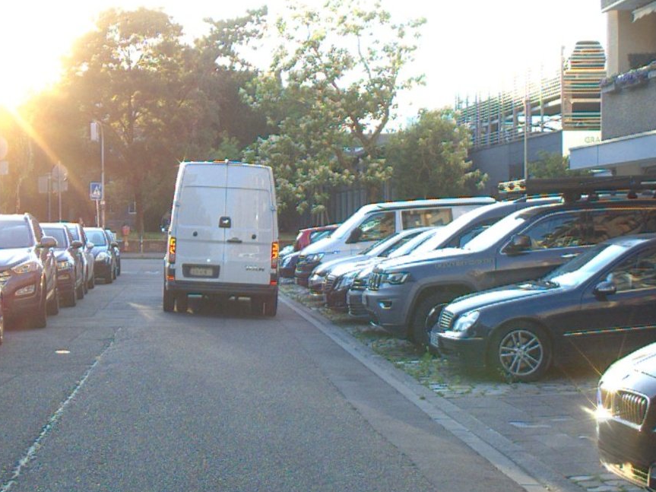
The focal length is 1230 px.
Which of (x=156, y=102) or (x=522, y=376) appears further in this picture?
(x=156, y=102)

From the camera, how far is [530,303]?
12787 millimetres

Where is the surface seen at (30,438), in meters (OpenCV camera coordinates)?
(-2.10, 1.30, 8.56)

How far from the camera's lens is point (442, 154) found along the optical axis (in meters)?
63.1

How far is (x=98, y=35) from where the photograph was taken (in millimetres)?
77876

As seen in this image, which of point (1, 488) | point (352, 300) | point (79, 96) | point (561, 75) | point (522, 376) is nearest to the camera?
point (1, 488)

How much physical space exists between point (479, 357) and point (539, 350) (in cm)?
61

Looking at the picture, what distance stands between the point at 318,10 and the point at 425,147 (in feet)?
46.2

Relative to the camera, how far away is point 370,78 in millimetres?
61298

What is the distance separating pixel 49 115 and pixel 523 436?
70615 mm

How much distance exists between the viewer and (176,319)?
65.9 feet

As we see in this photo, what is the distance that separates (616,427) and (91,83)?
71390 mm

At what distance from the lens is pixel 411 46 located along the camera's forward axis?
59.3 metres

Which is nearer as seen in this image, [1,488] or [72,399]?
[1,488]

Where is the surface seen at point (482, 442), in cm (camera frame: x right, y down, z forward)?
(114, 140, 931)

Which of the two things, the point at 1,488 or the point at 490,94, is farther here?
the point at 490,94

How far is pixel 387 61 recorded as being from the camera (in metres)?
57.6

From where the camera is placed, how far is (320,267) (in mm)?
25783

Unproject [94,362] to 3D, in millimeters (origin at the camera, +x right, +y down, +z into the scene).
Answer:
(-2597, 1232, 13531)

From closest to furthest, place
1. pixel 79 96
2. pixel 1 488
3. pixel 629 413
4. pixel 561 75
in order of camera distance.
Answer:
pixel 629 413
pixel 1 488
pixel 561 75
pixel 79 96

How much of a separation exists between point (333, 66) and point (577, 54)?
42.5ft

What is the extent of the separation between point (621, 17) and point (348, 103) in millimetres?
32834

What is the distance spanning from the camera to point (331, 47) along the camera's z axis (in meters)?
62.0
